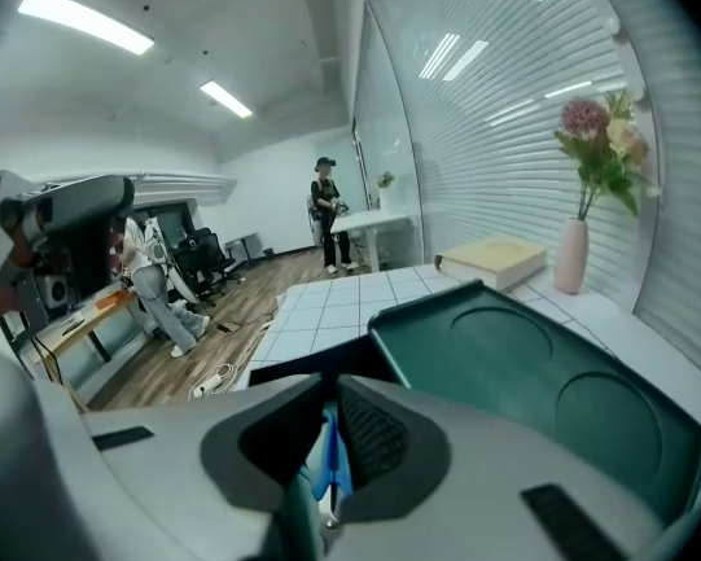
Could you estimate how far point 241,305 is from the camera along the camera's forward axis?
2.417 meters

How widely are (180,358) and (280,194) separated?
3689 mm

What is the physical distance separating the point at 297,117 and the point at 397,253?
12.441 feet

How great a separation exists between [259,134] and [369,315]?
4.969 meters

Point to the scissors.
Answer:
(328, 457)

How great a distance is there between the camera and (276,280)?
3.095 metres

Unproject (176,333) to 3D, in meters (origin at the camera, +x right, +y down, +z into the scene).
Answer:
(-1.692, 0.534, 1.469)

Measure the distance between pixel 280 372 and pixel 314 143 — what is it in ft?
15.082

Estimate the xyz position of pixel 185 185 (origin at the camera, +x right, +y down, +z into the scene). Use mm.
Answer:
(-2992, -1759, 2669)

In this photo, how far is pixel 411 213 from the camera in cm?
136.5

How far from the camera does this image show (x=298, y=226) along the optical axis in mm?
4259

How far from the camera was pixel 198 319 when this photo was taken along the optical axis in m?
1.807

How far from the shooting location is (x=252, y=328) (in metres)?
1.875

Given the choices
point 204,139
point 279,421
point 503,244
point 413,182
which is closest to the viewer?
point 279,421

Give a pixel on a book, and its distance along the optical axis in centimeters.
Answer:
(493, 258), 33.6 centimeters

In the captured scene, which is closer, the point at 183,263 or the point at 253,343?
the point at 253,343

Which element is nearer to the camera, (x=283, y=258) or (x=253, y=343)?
(x=253, y=343)

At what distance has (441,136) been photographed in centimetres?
70.3

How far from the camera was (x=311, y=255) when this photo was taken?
13.551ft
